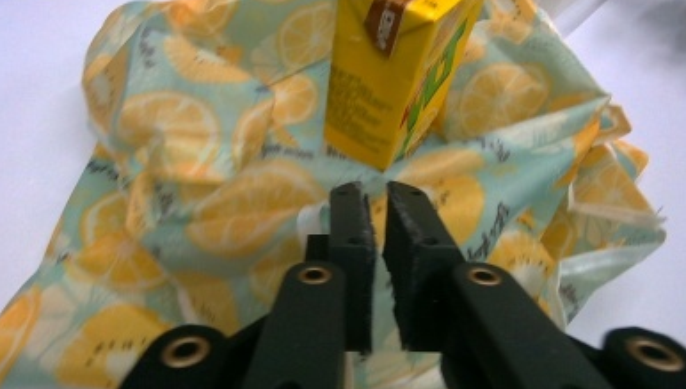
The straight-line distance between the carton at 400,61 and point 498,151 is 0.051 m.
Comparing the carton at 400,61 and point 685,148, the smaller distance from the camera belongs to the carton at 400,61.
In this image, point 498,151 is behind point 356,293 by roughly 0.070 m.
The estimated depth of point 73,260 from the camera is 0.156 m.
Relative to the camera, point 489,116 sits at a depth of 0.206 m.
In the depth comparison of point 649,48 and point 198,151, the closer one is point 198,151.
The direct distance between point 73,260 and point 649,48 works out to 0.459 m.
